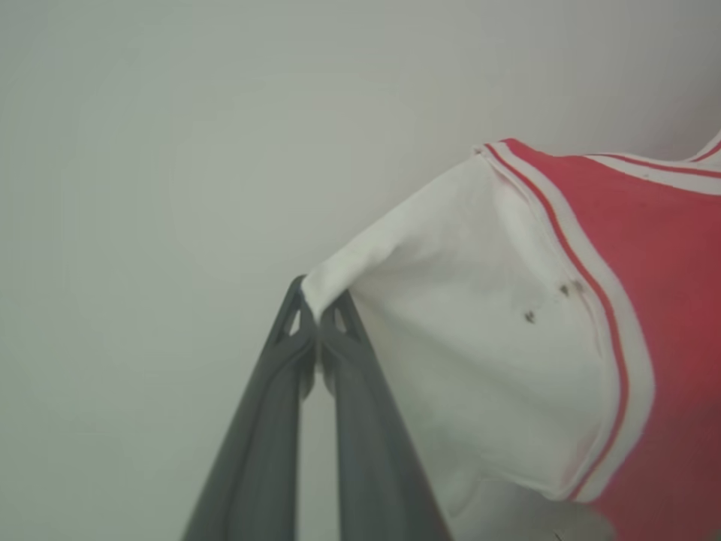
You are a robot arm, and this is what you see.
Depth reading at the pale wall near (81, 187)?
It's 25.6 centimeters away.
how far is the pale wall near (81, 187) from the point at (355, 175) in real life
It's about 20.6 centimeters.
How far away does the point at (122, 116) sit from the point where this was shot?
It's roughly 24.3 centimeters from the lens.
